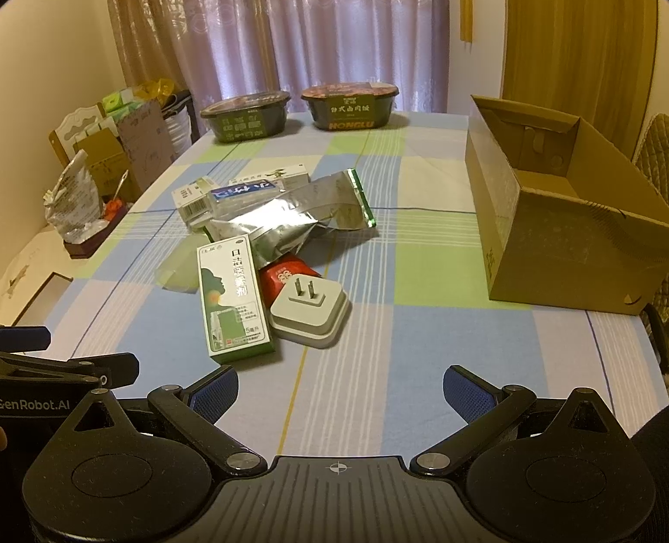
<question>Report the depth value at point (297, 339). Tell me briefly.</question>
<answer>The image puts point (297, 339) at a depth of 28.6 cm.</answer>
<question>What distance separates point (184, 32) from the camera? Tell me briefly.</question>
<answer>Point (184, 32) lies at roughly 124.7 cm from the camera.</answer>
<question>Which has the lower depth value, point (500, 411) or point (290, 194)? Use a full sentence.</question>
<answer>Between point (500, 411) and point (290, 194), the one more in the foreground is point (500, 411).</answer>
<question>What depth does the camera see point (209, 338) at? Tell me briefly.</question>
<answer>The scene depth at point (209, 338) is 26.0 cm.</answer>
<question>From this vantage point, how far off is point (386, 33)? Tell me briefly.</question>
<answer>The scene depth at point (386, 33) is 121.9 cm.</answer>
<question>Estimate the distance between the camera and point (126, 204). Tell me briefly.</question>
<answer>The distance between the lens and point (126, 204) is 111.3 cm.</answer>
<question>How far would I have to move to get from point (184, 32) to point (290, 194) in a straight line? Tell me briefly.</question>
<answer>The distance from point (184, 32) to point (290, 194) is 167.9 cm.</answer>
